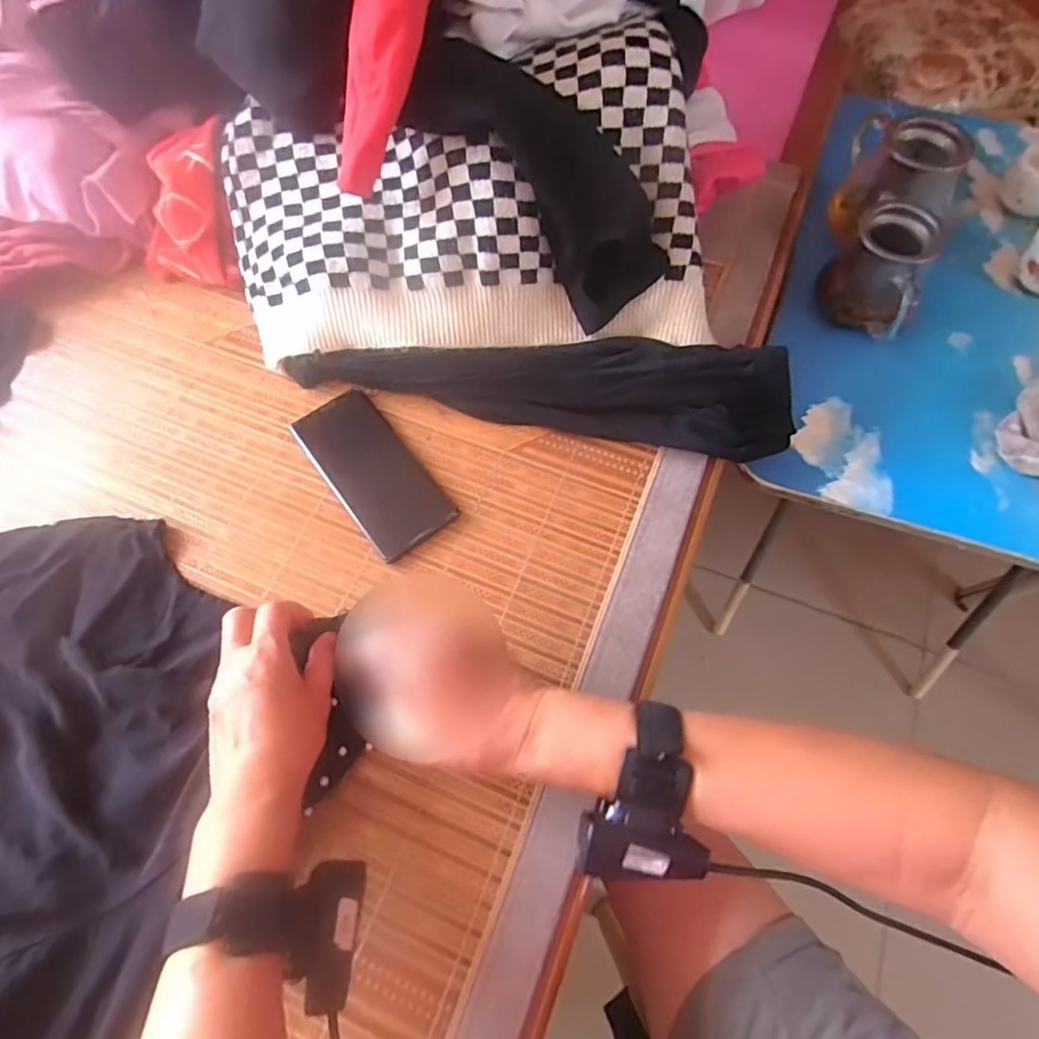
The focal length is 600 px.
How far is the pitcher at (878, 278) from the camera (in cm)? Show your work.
Edge pixels: (902, 202), (849, 330)
Physical span parallel to the image plane: about 13.6 cm
Apparent span = sqrt((902 - 849)^2 + (330 - 202)^2) = 139 px
Distance from the camera = focal length * physical span / apparent span = 600 * 13.6 / 139 = 58.7 cm
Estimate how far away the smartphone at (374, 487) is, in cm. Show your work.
Edge pixels: (322, 405), (424, 540)
Physical span parallel to the image plane: about 14.3 cm
Apparent span = sqrt((424 - 322)^2 + (540 - 405)^2) = 169 px
Distance from the camera = focal length * physical span / apparent span = 600 * 14.3 / 169 = 50.8 cm
